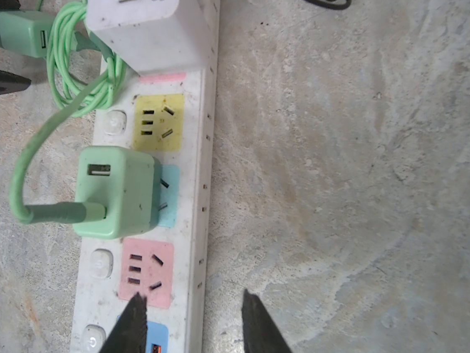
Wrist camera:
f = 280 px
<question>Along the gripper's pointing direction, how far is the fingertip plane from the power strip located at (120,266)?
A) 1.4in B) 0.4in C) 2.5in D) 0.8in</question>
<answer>C</answer>
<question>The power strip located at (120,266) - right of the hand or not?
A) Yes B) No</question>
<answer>B</answer>
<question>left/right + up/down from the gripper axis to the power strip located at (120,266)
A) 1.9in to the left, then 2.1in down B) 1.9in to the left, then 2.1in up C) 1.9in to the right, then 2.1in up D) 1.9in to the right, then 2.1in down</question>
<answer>A</answer>
